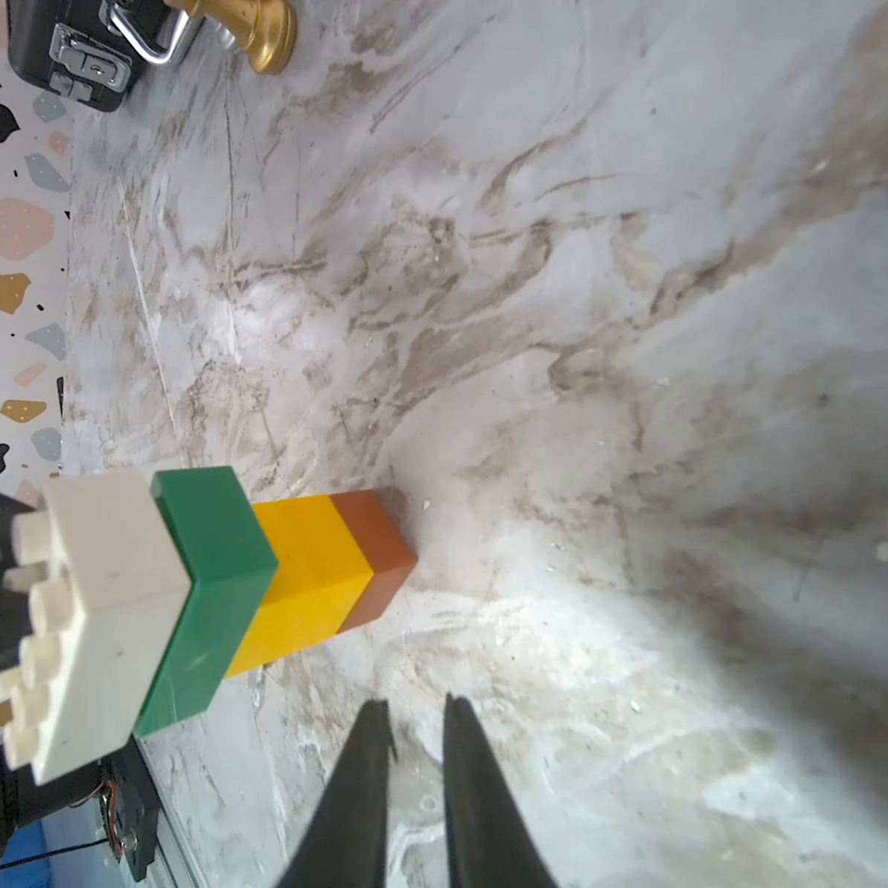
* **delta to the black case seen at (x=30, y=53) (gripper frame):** Left: 9 inches, up: 6 inches, forward: 12 inches
